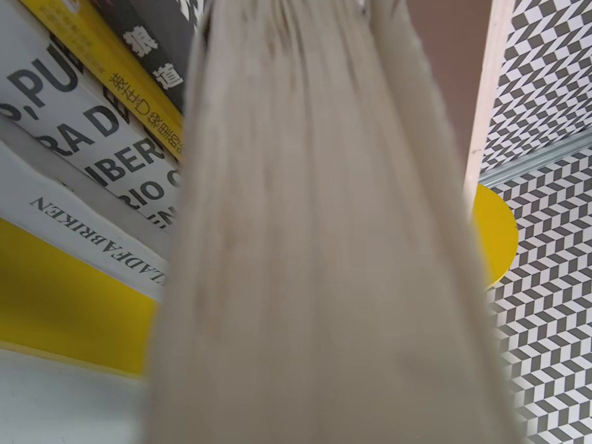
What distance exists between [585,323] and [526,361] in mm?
134

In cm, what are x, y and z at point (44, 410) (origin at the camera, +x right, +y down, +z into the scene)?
(-22.7, 16.0, 29.3)

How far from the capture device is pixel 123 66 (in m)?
0.149

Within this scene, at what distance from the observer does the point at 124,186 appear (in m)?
0.193

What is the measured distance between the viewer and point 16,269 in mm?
311

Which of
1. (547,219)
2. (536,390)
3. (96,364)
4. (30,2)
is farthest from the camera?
(547,219)

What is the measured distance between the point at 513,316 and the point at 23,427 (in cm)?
83.6

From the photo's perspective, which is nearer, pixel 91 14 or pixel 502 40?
pixel 91 14

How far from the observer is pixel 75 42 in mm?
137

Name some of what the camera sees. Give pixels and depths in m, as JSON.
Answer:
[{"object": "yellow book", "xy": [108, 69], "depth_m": 0.147}]

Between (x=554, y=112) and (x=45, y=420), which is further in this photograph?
(x=554, y=112)

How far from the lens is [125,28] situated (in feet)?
0.480

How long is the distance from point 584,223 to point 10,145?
3.163ft

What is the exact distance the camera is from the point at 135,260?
21.8 cm

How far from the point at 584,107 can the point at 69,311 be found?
3.071 ft

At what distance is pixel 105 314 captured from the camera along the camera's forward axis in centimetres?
39.4

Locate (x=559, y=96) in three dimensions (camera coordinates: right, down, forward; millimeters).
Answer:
(481, -213, 649)

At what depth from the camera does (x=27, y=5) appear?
124 millimetres
